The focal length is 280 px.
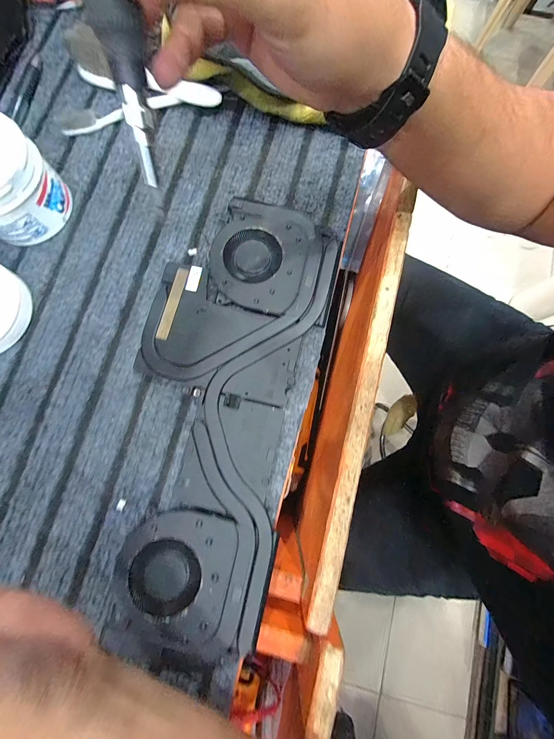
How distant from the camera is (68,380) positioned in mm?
228

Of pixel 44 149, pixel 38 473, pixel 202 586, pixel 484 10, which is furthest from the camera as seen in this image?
pixel 484 10

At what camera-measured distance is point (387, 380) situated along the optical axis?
0.96 meters

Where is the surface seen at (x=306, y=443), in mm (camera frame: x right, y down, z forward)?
(36, 90, 342)

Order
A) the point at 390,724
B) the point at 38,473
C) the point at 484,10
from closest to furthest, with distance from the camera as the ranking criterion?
1. the point at 38,473
2. the point at 390,724
3. the point at 484,10

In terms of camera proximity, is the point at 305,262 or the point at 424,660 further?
the point at 424,660

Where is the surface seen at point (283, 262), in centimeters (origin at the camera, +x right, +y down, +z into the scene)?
(0.6, -8.9, 23.6)

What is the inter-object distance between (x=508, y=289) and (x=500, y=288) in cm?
2.4

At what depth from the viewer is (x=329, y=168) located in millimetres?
263

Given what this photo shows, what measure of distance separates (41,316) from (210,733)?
11.86 inches

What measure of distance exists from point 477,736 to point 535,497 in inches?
46.75

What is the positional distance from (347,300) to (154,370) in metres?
0.26

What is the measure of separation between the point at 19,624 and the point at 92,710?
0.171 feet

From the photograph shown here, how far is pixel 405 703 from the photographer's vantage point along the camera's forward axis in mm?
860

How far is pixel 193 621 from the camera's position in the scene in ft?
0.63

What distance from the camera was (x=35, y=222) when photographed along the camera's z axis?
9.08 inches

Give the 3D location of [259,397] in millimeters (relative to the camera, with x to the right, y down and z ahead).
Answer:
(-13, 22, 217)

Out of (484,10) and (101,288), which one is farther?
(484,10)

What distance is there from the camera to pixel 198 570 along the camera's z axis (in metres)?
0.20

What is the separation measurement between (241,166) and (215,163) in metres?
0.02

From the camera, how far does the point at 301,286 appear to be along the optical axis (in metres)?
0.23

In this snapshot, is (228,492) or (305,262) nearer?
(228,492)

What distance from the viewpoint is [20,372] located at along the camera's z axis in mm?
229
